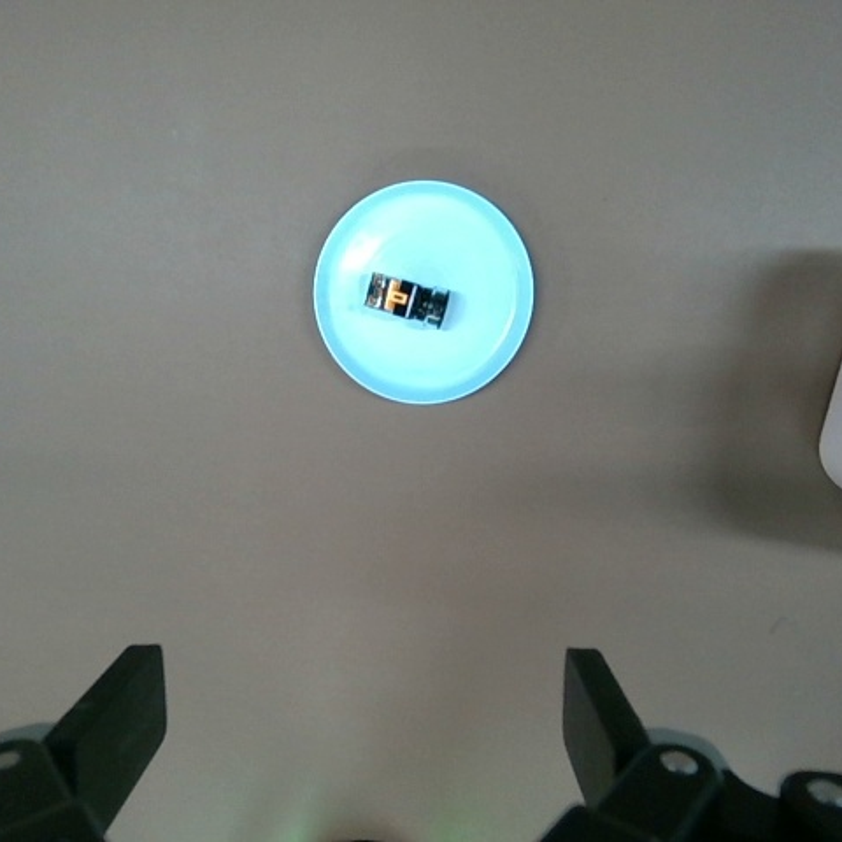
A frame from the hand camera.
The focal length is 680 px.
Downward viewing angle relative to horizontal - 80 degrees
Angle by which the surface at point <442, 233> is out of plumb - 86 degrees
